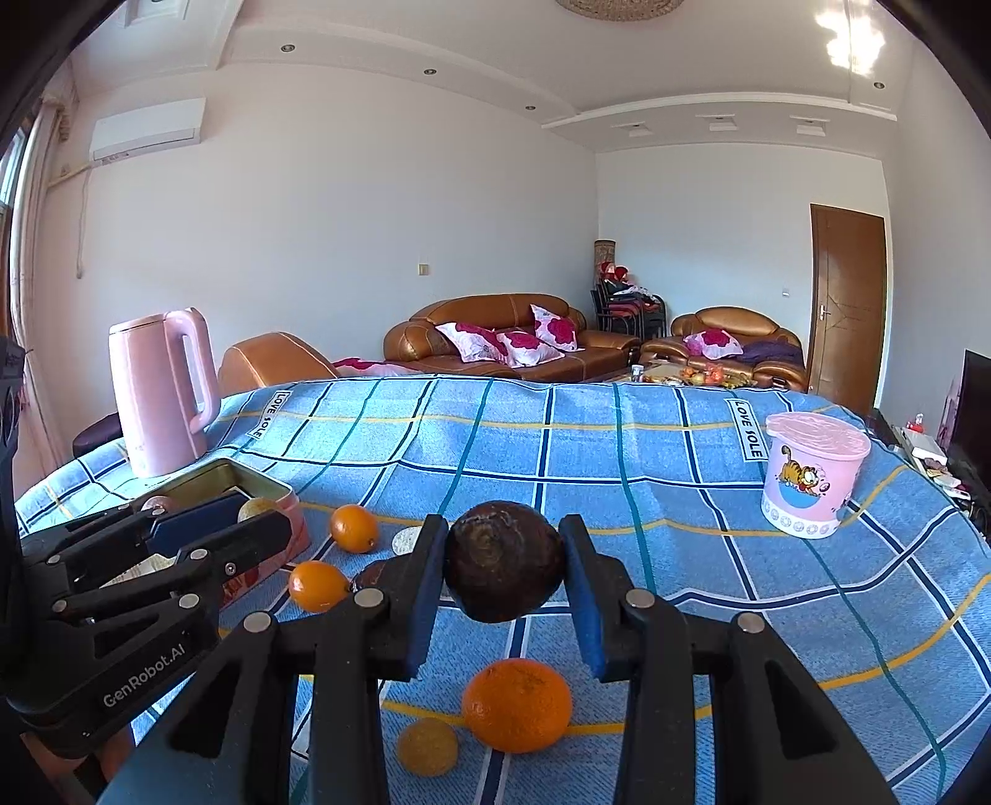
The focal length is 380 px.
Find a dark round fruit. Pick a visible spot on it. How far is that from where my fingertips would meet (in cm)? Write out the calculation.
Where the fingertips would meet: pixel (503, 531), depth ~ 12.9 cm
Dark round fruit: pixel (503, 560), depth ~ 9.9 cm
Ahead = object depth - fingertip depth = 9.9 - 12.9 = -3.0 cm
Right of the fingertips ~ 0.0 cm
Down from the fingertips ~ 0.0 cm
Distance = sqrt(ahead**2 + right**2 + down**2) = sqrt((-3.0)**2 + 0.0**2 + 0.0**2) = 3.0 cm
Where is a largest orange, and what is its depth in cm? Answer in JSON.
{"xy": [517, 704], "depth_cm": 12.1}
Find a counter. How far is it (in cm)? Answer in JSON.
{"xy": [681, 446], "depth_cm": 36.8}
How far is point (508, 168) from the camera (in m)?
3.020
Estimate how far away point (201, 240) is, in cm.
153.8
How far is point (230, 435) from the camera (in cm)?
46.1
